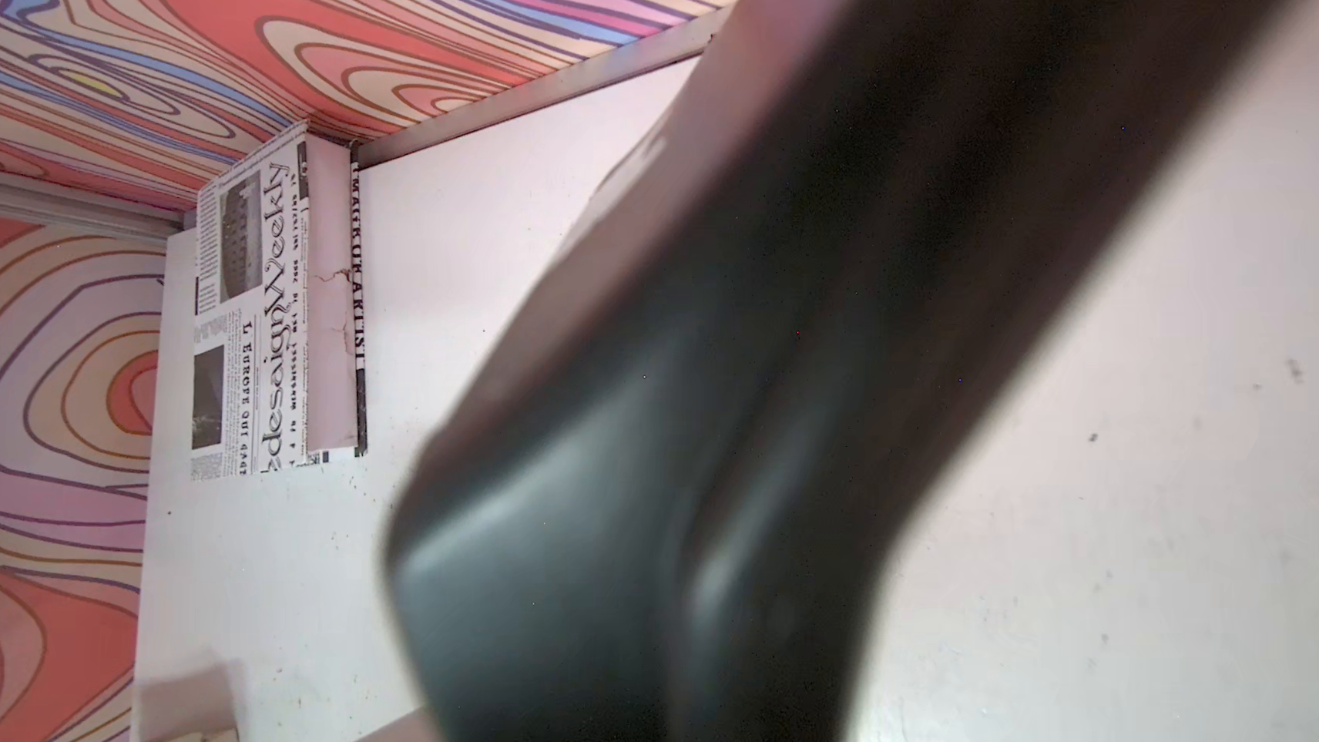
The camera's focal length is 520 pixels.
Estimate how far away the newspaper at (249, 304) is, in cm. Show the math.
True size ≈ 25.1 cm
Edges: (248, 156), (251, 473)
Size in pixels = √((251 - 248)² + (473 - 156)²) = 317 px
Distance = focal length × true size / size in pixels = 520 × 25.1 / 317 = 41.2 cm
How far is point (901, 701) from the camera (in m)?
0.231
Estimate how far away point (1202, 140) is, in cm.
20.3
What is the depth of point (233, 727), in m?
0.460
